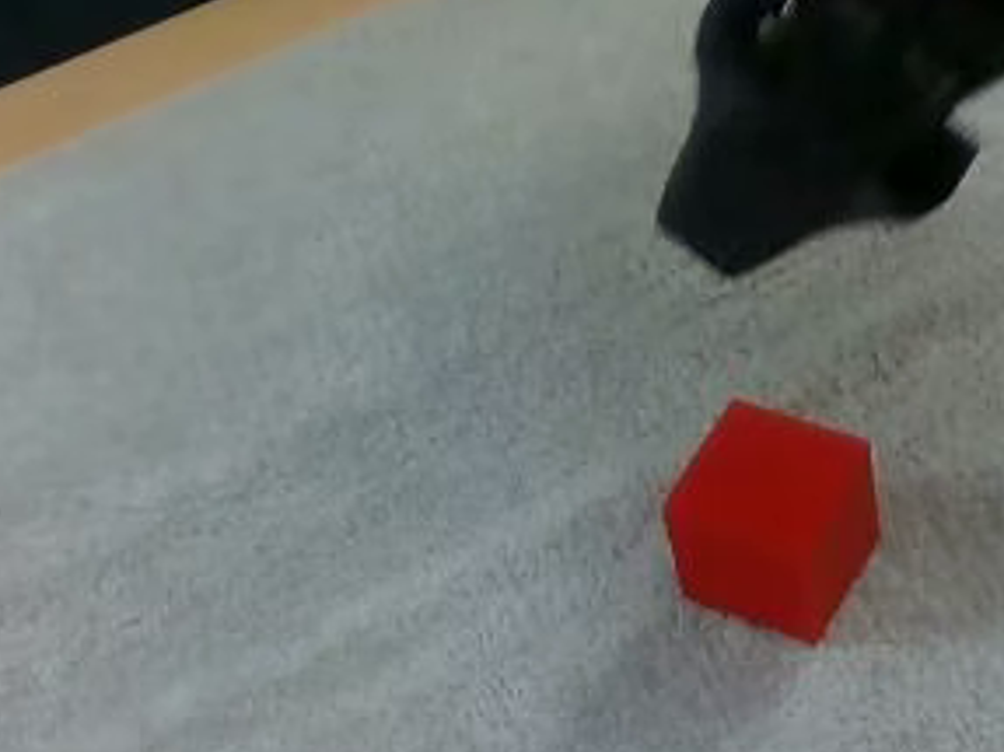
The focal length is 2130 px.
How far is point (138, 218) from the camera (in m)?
0.634
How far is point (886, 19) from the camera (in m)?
0.366
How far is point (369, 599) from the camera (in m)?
0.539
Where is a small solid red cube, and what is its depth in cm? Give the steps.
Pixel: (774, 505)
Edge pixels: (678, 482), (868, 553)
Span in pixels = sqrt((868 - 678)^2 + (553 - 482)^2) = 203 px
True span ≈ 5.1 cm
Depth = focal length * true span / span in pixels = 2130 * 5.1 / 203 = 53.5 cm
